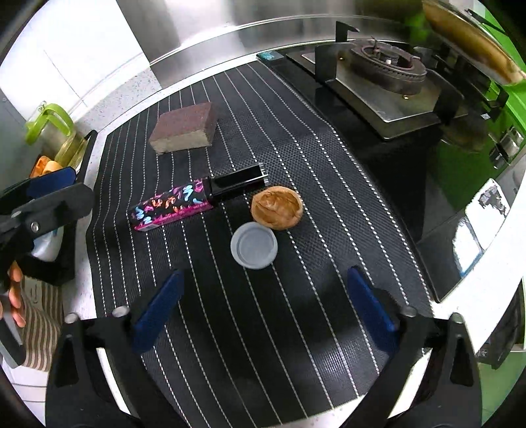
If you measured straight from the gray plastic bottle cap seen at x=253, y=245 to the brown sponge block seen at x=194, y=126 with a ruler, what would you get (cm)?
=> The Euclidean distance from the gray plastic bottle cap seen at x=253, y=245 to the brown sponge block seen at x=194, y=126 measures 13.3 cm.
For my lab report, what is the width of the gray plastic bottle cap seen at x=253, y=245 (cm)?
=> From the image, the width of the gray plastic bottle cap seen at x=253, y=245 is estimated at 3.4 cm.
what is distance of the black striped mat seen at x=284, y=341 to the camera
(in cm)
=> Along the camera's viewing axis, the black striped mat seen at x=284, y=341 is 11.8 cm out.
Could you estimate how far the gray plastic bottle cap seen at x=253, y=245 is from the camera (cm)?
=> The camera is separated from the gray plastic bottle cap seen at x=253, y=245 by 13.6 cm.
